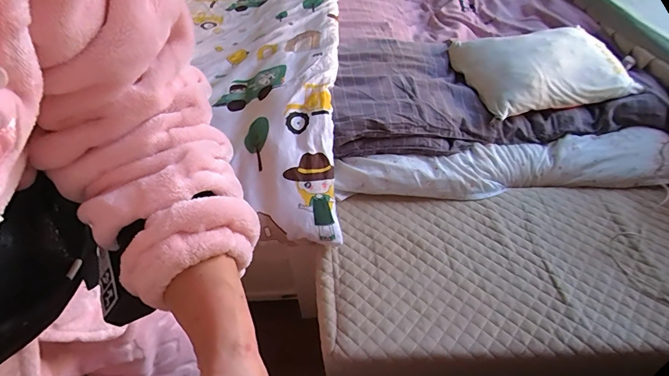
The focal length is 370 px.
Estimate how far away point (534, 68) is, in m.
0.913
